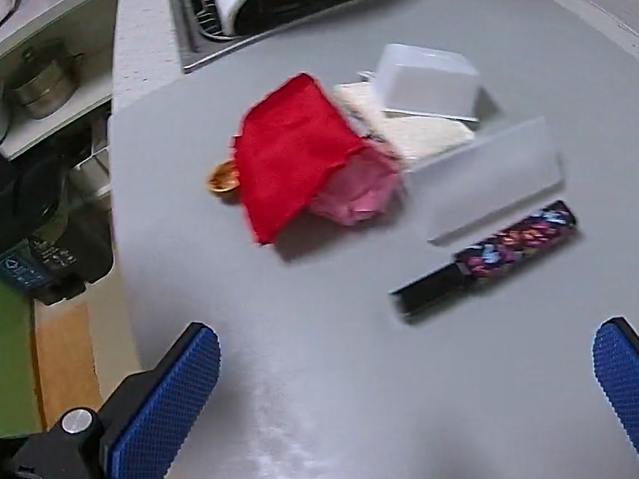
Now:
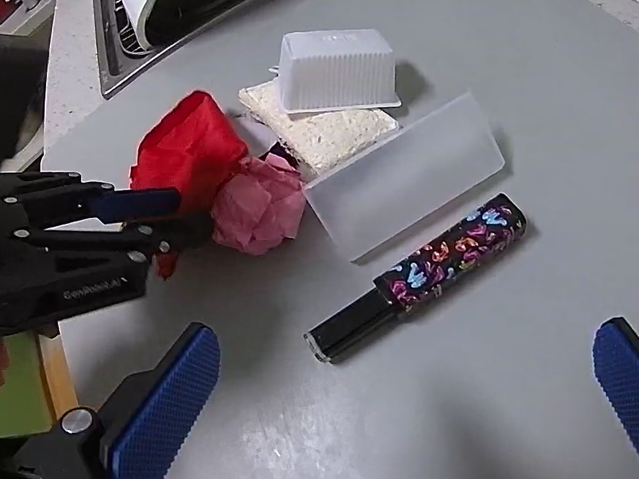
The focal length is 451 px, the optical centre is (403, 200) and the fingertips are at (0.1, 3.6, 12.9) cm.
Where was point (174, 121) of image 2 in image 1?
[278, 100]
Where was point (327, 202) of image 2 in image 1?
[413, 189]
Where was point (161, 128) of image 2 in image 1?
[265, 104]
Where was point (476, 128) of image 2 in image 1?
[542, 147]
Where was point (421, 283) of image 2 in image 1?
[495, 260]
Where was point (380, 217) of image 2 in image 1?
[455, 208]
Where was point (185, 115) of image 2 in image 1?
[289, 96]
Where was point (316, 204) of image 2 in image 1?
[411, 187]
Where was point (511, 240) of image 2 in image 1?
[564, 237]
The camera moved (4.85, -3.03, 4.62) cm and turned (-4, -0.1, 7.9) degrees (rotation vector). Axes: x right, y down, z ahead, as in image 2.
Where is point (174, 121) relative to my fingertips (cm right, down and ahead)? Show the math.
Match in image 1: (278, 100)
Lens distortion: too large to triangulate
Estimated depth ≈ 28.0 cm
Right of the camera ≈ -15.8 cm
Down from the camera ≈ -5.5 cm
From the fingertips = (right, down, depth) - fingertips = (-15.8, -5.5, 28.0) - (0.1, 3.6, 12.9) = (-15.9, -9.1, 15.1) cm
Between the fingers? no
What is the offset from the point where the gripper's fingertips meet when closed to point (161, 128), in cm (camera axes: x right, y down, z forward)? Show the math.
Match in image 1: (265, 104)
Lens distortion: too large to triangulate
Estimated depth ≈ 28.2 cm
Right of the camera ≈ -17.1 cm
Down from the camera ≈ -5.1 cm
From the fingertips = (right, down, depth) - fingertips = (-17.1, -5.1, 28.2) - (0.1, 3.6, 12.9) = (-17.2, -8.7, 15.3) cm
Between the fingers? no
